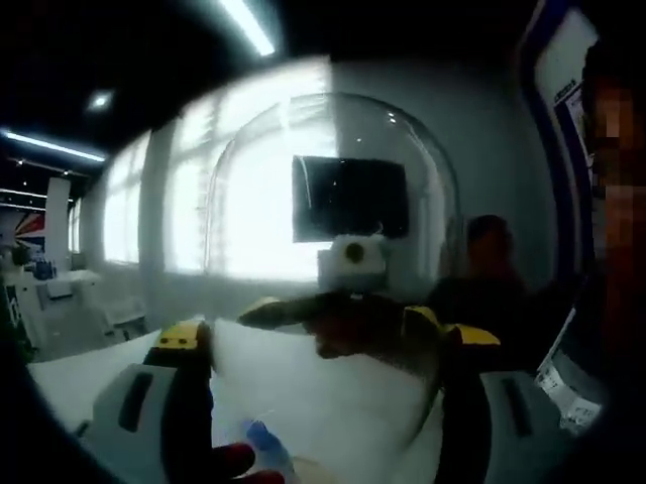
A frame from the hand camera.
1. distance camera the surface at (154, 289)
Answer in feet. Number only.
5.8
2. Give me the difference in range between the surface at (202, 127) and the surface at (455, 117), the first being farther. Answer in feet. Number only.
2.0
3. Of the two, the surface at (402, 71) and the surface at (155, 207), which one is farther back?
surface at (155, 207)
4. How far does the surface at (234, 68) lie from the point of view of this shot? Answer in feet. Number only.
5.4
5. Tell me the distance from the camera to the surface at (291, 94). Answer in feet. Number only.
4.7
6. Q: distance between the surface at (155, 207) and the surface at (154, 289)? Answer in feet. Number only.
3.1
